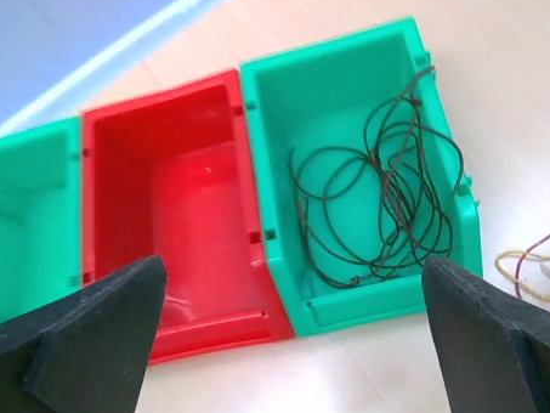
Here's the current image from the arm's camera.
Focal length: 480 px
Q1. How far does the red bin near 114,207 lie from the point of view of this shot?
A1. around 34.3 centimeters

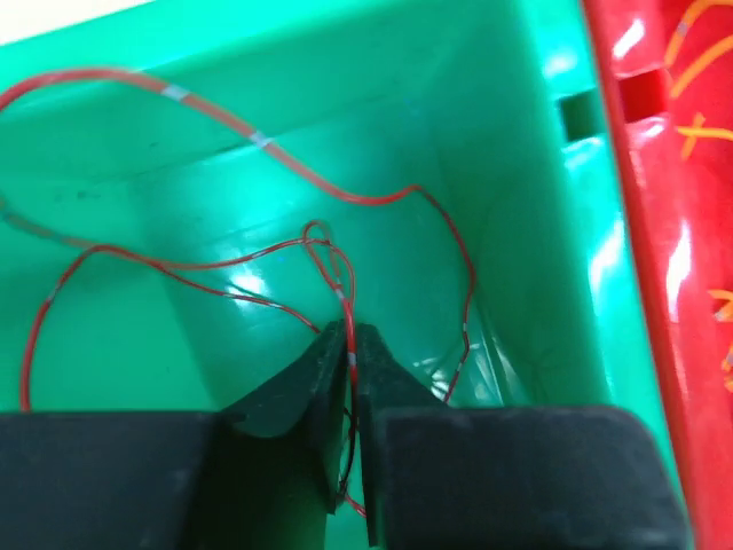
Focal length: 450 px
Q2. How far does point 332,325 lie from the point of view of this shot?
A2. around 13.8 centimeters

